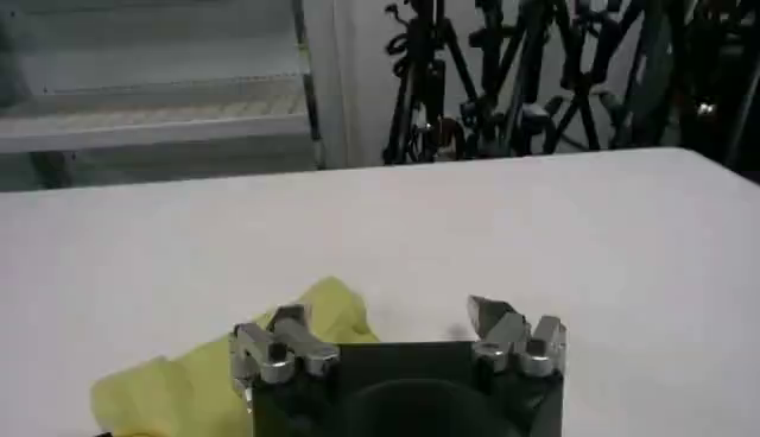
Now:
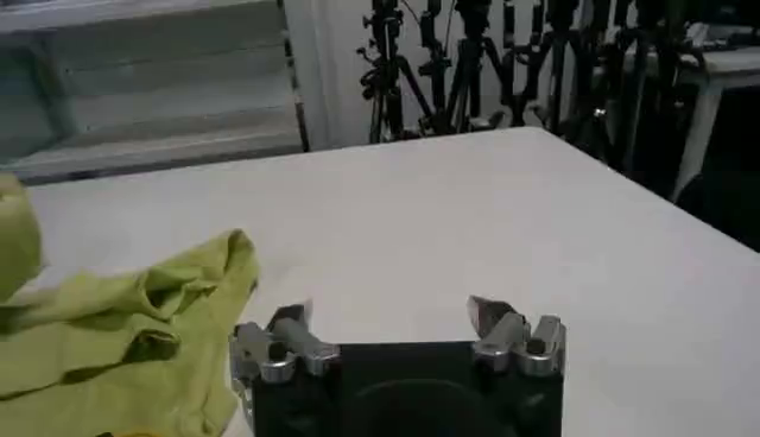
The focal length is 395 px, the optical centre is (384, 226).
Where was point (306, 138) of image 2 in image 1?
[317, 123]
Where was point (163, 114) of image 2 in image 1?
[140, 78]
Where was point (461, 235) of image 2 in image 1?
out of view
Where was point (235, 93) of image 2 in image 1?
[230, 56]
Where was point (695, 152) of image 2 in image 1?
out of view
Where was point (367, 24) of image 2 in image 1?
out of view
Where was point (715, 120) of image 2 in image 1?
out of view
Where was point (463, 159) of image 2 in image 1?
[592, 213]
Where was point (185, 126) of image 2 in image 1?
[165, 96]
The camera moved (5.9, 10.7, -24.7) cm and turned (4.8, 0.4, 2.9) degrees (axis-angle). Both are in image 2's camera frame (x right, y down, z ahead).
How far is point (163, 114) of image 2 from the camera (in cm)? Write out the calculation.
Match in image 1: (140, 78)
Lens distortion: small
Without the rotation = (140, 78) rotated by (-4.8, -0.4, -2.9) degrees = (136, 126)
Disparity in x = 136 − 163 = -27 px
Pixels from centre = 136 − 384 = -248 px
Depth = (focal length × move right − pixels from centre × move ahead) / disparity = (395 × 5.9 − (-248) × (-24.7)) / (-27) = (2330.5 − 6125.6) / (-27) = -3795.1 / (-27) = 140.6 cm
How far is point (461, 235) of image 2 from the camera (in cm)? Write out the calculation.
Match in image 1: out of view, so can't triangulate
Depth ≈ 39.4 cm
